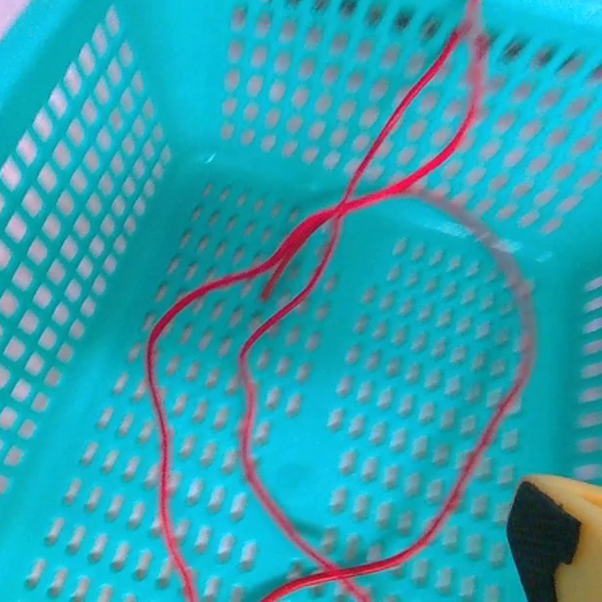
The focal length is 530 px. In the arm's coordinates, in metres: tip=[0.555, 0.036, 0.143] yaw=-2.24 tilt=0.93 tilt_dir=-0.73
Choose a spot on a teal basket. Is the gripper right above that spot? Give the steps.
Teal basket: at (150, 128)
Going straight down, the gripper lands at: (218, 539)
Offset right in the picture ≈ -0.036 m
Offset up in the picture ≈ 0.162 m
Picture right, in the arm's axes = (cos(yaw), sin(yaw)) = (cos(-2.24), sin(-2.24)) = (-0.620, -0.784)
Picture up, in the arm's axes = (-sin(yaw), cos(yaw)) = (0.784, -0.620)
Move = offset right · picture right + offset up · picture up = -0.036 · (-0.620, -0.784) + 0.162 · (0.784, -0.620) = (0.149, -0.072) m
New position = tip + move = (0.555, 0.036) + (0.149, -0.072) = (0.704, -0.036) m
Distance to move = √(0.149² + (-0.072)²) = 0.165 m
Lined up (within 0.02 m)? 0.165 ≥ 0.02, so no
